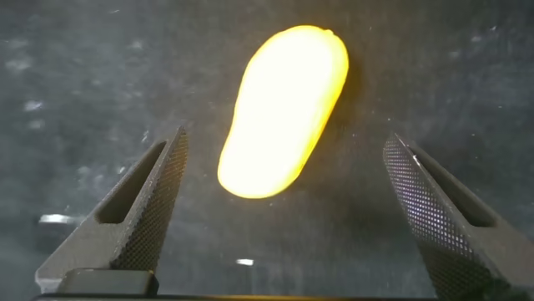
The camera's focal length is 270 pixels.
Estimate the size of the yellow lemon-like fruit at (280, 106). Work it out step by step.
Actual size ~ 12.0 cm
Opposite edges: (238, 196), (318, 27)
Size in the image = sqrt((318 - 238)**2 + (196 - 27)**2) = 187 px
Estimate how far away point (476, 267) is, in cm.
7.1
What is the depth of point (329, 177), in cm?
21.3
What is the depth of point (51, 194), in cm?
26.9
